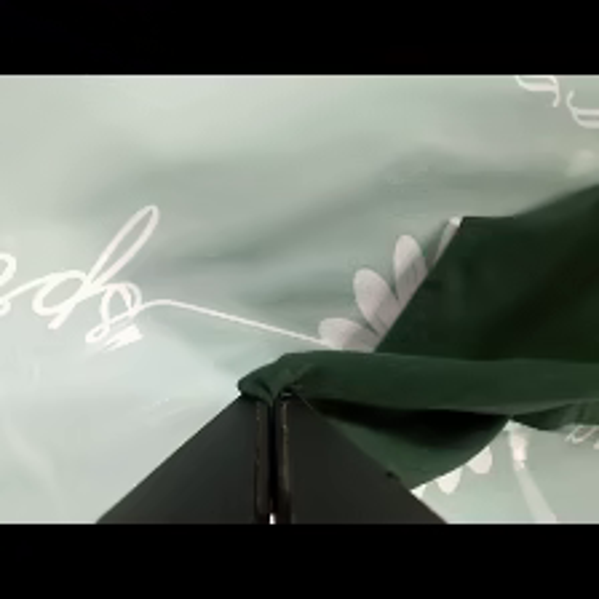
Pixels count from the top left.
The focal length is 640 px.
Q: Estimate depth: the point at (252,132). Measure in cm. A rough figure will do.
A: 20 cm
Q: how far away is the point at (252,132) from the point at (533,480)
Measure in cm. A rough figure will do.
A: 21 cm
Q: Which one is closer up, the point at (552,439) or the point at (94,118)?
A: the point at (94,118)
